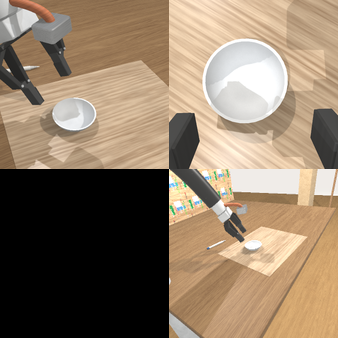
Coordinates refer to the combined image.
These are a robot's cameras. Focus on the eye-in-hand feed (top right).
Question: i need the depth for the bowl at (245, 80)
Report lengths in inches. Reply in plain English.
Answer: The distance between the lens and the bowl at (245, 80) is 7.7 inches.

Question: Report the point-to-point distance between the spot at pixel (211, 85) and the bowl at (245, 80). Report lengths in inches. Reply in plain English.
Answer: The real-world distance between the spot at pixel (211, 85) and the bowl at (245, 80) is approximately 1.5 inches.

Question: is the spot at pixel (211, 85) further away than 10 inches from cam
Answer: no

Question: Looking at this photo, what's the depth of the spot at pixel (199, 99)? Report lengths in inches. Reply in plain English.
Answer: The camera's distance to the spot at pixel (199, 99) comes out to 7.9 inches.

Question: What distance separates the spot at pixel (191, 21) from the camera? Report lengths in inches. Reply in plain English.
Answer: In camera coordinates, the spot at pixel (191, 21) has a depth of 8.4 inches.

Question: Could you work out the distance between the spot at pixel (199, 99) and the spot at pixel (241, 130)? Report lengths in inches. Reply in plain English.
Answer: The actual distance between the spot at pixel (199, 99) and the spot at pixel (241, 130) is close to 2.3 inches.

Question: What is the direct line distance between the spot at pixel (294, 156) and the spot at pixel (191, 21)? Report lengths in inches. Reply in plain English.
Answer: The distance separating the spot at pixel (294, 156) and the spot at pixel (191, 21) is roughly 7.8 inches.

